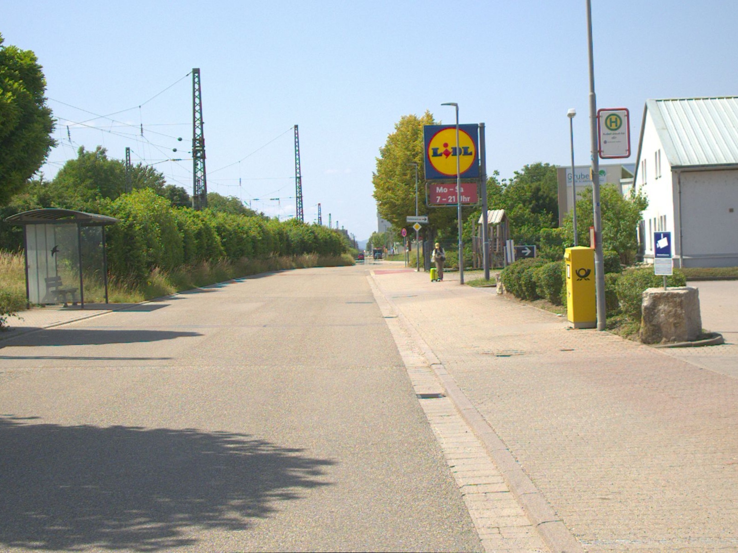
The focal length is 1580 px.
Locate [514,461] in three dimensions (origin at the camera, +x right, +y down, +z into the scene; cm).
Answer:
(99, 125, 1080)

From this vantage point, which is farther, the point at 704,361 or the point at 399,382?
the point at 704,361

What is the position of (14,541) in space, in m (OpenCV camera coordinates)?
(-1.84, 1.37, 8.21)

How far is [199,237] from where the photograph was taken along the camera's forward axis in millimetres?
65723

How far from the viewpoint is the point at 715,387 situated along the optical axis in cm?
1552

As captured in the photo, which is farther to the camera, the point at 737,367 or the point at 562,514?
the point at 737,367

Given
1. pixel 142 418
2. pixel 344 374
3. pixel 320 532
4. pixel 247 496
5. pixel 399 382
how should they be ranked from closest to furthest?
pixel 320 532 → pixel 247 496 → pixel 142 418 → pixel 399 382 → pixel 344 374

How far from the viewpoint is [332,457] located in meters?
11.4

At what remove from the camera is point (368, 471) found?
1059cm

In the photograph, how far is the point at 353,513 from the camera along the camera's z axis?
894 centimetres

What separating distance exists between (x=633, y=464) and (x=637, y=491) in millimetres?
1188

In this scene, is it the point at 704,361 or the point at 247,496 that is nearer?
the point at 247,496

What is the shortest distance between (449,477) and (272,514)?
67.0 inches

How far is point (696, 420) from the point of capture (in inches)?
508

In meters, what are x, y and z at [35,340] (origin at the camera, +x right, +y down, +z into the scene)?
(-5.32, 1.02, 25.09)

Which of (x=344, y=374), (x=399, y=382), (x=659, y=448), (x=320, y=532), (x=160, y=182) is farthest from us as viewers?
(x=160, y=182)

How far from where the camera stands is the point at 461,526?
8439mm

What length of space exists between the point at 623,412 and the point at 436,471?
11.4 feet

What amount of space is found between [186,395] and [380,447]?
14.6 feet

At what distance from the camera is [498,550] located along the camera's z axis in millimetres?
7887

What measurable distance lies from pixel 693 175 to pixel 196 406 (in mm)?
47155

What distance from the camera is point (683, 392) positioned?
49.5 feet

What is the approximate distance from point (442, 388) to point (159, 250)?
3499 centimetres
